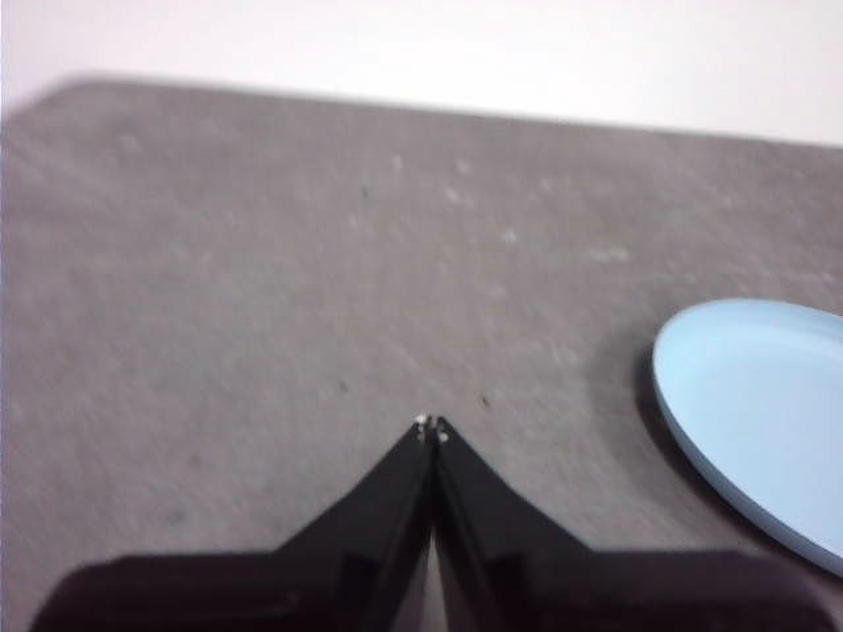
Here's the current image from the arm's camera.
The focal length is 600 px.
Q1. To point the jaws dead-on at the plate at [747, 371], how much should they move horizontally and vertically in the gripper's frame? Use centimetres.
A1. right by 18.6 cm, down by 8.3 cm

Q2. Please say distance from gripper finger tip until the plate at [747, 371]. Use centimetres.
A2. 29.0 cm

